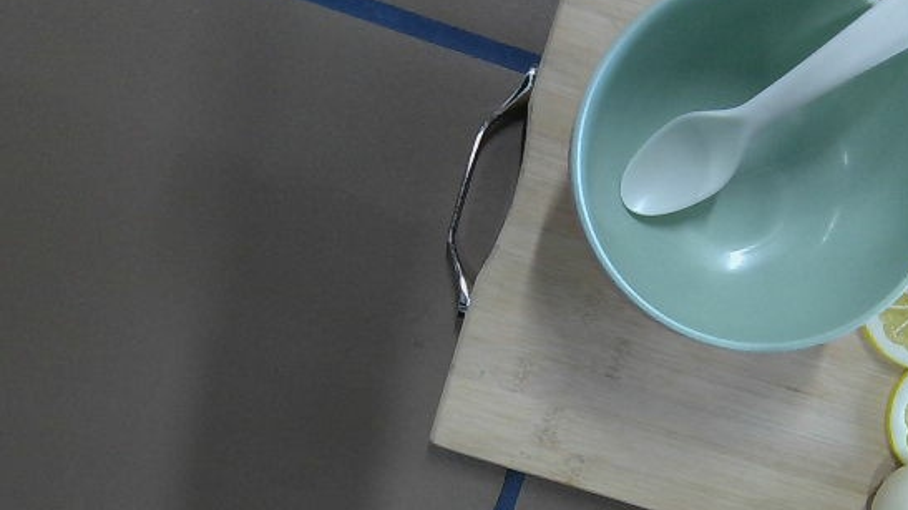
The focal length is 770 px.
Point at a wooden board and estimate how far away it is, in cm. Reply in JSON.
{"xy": [631, 417], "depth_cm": 35.2}
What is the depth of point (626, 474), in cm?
35.5
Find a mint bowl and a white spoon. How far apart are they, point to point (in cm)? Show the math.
Mint bowl: pixel (762, 201), depth ≈ 32.6 cm
White spoon: pixel (699, 158), depth ≈ 30.7 cm
Difference in the image plane ≈ 3.4 cm
Depth difference = 32.6 - 30.7 = 1.9 cm
Distance = sqrt(difference in the image plane^2 + depth difference^2) = sqrt(3.4^2 + 1.9^2) = 3.9 cm
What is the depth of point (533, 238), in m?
0.34
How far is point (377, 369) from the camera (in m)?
0.35
